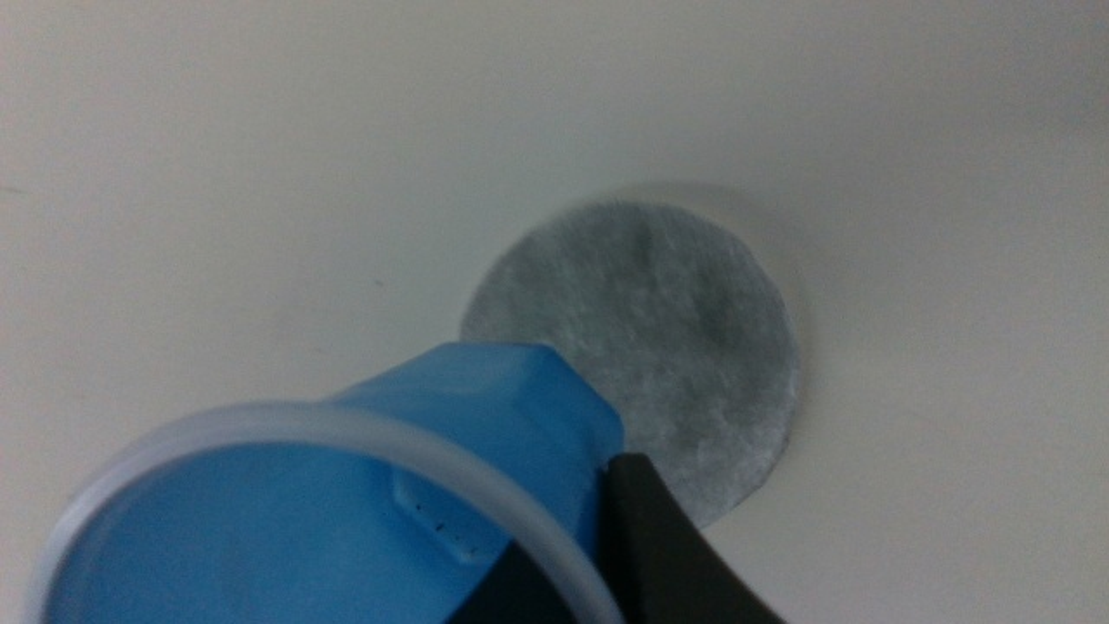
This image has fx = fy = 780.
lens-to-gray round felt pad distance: 20.5 centimetres
